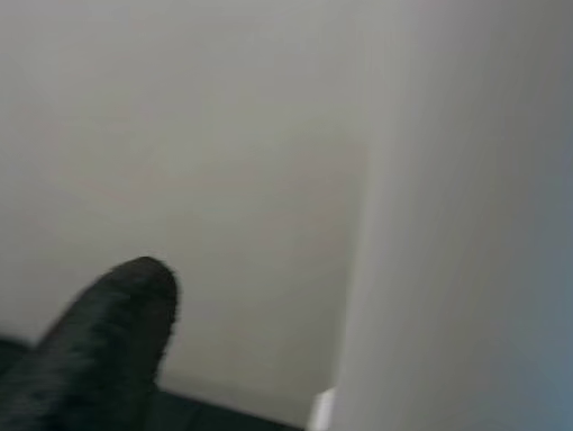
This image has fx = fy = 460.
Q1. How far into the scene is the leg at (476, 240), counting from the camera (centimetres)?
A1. 5.7

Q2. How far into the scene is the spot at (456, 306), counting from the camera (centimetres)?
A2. 5.6

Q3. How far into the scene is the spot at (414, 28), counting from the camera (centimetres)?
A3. 5.2

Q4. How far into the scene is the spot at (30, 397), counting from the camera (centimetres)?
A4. 6.2

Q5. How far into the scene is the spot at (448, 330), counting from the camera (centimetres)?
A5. 5.6

